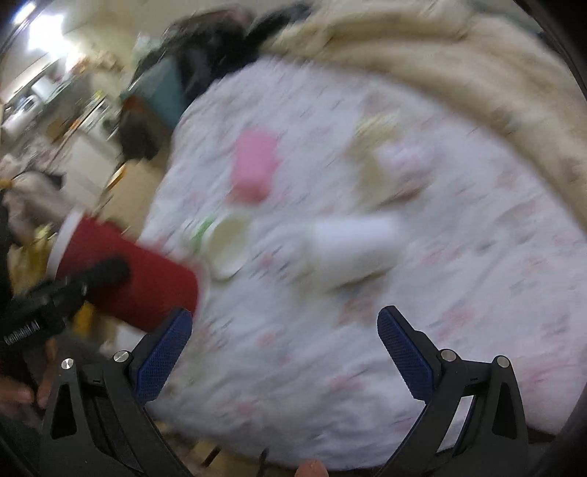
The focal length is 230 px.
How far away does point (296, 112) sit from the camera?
1.301ft

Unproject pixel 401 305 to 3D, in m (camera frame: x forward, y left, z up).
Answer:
(0.198, -0.116, -0.061)

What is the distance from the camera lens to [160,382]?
2.74 inches

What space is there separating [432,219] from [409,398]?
7.61 inches

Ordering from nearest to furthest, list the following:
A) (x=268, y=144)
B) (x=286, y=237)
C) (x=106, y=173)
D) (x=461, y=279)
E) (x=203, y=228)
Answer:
1. (x=461, y=279)
2. (x=203, y=228)
3. (x=286, y=237)
4. (x=268, y=144)
5. (x=106, y=173)

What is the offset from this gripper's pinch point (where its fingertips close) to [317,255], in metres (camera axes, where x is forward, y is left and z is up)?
(0.053, -0.025, 0.027)

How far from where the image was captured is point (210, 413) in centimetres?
19.1

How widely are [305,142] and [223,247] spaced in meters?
0.22

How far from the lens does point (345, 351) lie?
0.19 m

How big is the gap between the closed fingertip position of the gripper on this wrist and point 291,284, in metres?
0.12

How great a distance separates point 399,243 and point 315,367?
0.14 meters

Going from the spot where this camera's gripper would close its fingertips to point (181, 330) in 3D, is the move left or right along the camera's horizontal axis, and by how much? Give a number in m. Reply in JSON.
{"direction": "left", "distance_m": 0.052}

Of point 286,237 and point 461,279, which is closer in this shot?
point 461,279

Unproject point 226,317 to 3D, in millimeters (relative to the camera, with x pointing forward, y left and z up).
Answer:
(253, 68, -86)

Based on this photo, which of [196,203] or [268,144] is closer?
[268,144]

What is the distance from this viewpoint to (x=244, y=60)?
26.80 inches

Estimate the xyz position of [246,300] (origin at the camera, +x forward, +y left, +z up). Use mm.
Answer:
(257, 45, -66)

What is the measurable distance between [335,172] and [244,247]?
0.16 meters

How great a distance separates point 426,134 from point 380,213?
16.4 cm

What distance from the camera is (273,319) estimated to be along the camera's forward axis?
0.24m

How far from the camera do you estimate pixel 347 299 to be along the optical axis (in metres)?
0.22

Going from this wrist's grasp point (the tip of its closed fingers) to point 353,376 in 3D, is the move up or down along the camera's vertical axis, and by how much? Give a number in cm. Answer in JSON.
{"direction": "down", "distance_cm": 8.5}

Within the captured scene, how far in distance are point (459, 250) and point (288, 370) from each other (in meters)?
0.22

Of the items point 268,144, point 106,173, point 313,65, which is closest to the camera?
point 268,144

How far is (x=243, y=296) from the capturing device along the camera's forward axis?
0.26 meters

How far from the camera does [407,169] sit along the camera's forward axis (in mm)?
205

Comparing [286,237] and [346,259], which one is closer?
[346,259]
